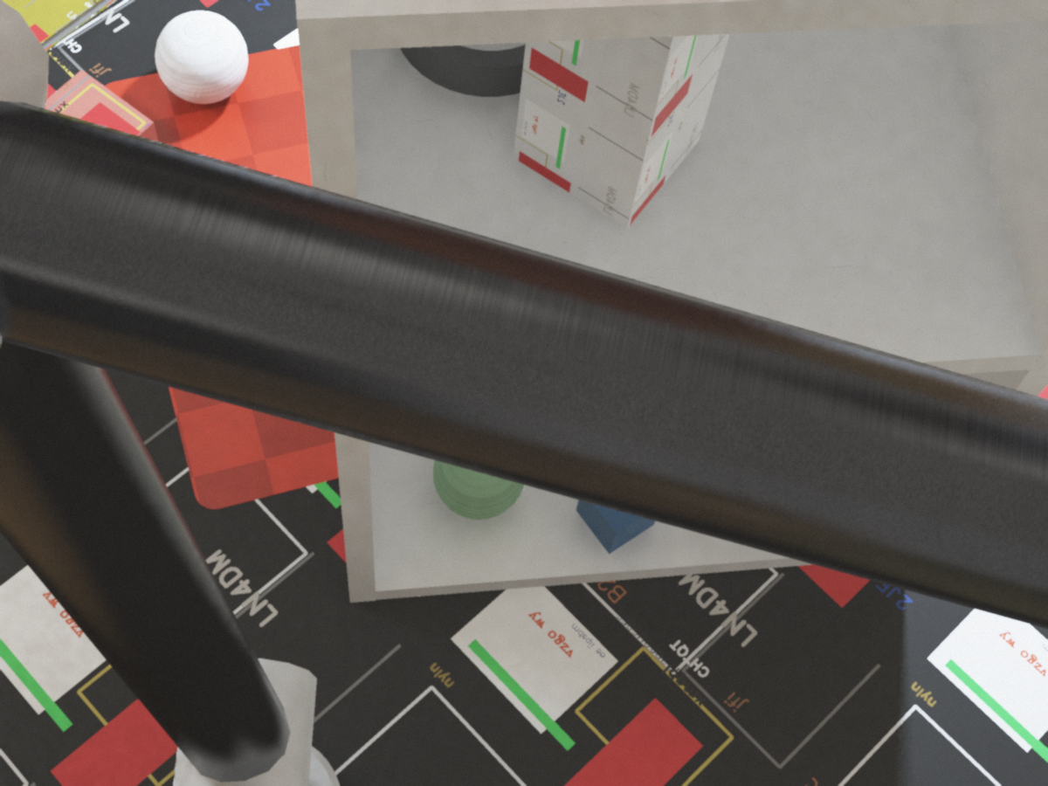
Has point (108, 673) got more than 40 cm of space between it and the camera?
yep
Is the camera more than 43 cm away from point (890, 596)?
yep
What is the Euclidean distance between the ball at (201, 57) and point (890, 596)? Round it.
Somewhere around 58 cm.
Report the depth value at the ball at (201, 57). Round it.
It's 107 cm away.
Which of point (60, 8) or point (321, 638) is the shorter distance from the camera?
Point (321, 638) is closest.
